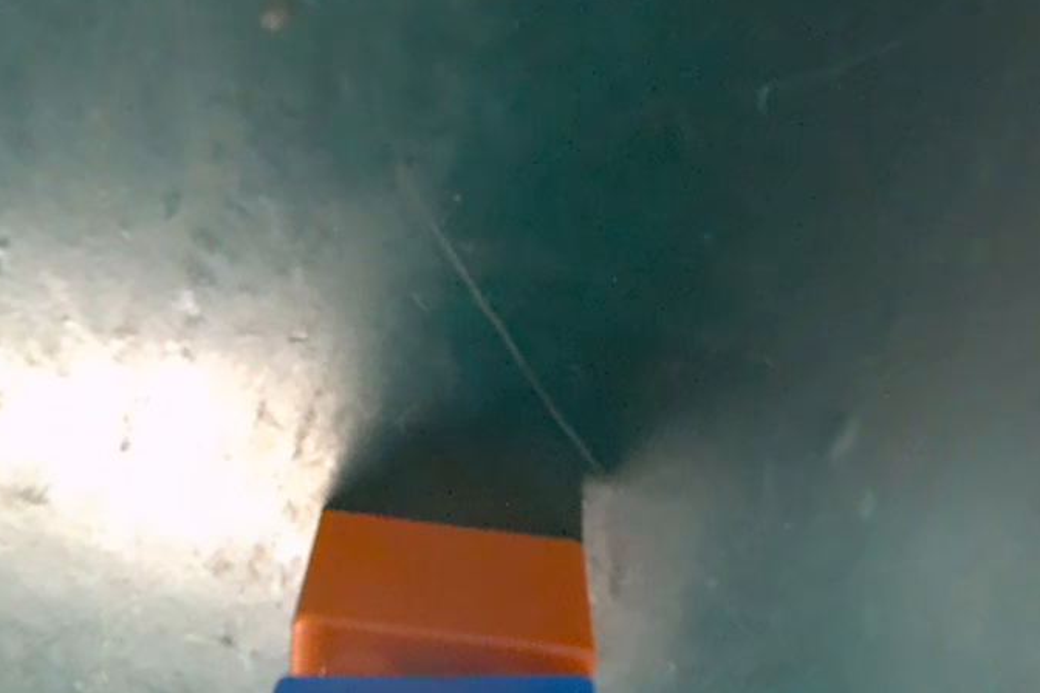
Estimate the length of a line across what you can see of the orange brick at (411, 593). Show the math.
Physical size ≈ 3.2 cm
Edge pixels: (301, 593), (587, 593)
Apparent size = 587 - 301 = 286 px
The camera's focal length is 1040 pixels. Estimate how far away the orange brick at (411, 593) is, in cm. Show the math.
Distance = focal length · physical size / apparent size = 1040 · 3.2 / 286 = 11.6 cm
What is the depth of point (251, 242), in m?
0.12
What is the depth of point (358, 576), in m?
0.12
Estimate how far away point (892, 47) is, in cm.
10.4
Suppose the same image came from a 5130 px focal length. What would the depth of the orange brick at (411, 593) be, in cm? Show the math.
Distance = focal length · physical size / apparent size = 5130 · 3.2 / 286 = 57.4 cm
